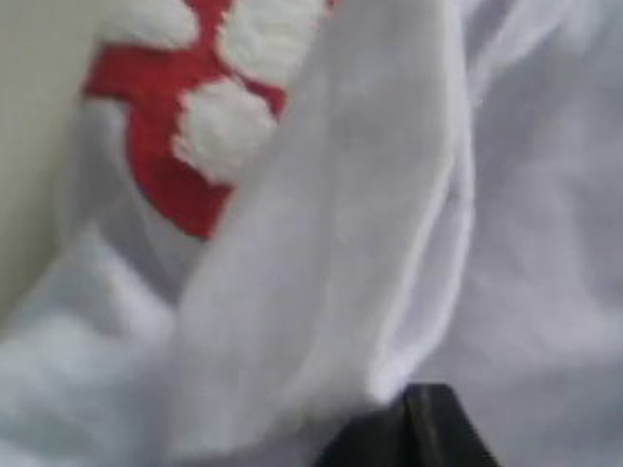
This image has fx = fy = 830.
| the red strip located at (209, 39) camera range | 16.1 centimetres |
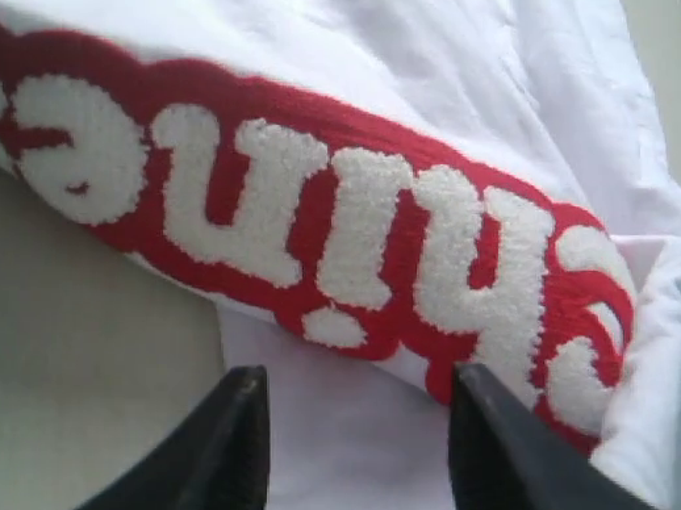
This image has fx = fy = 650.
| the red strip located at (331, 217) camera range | 18.4 centimetres |
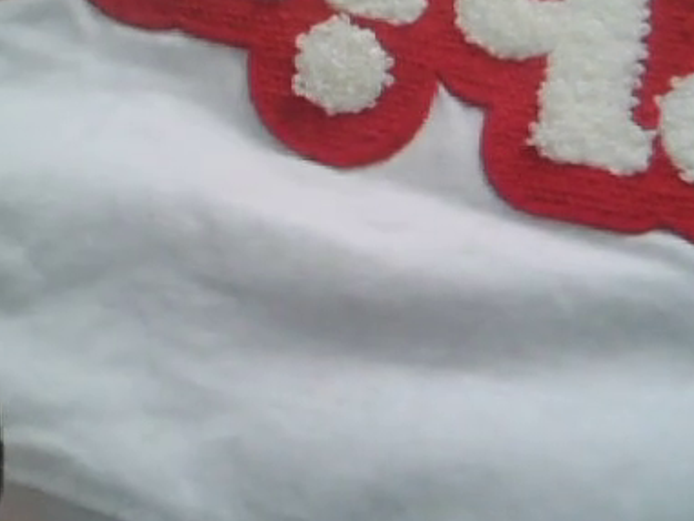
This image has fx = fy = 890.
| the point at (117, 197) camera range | 17.0 centimetres |
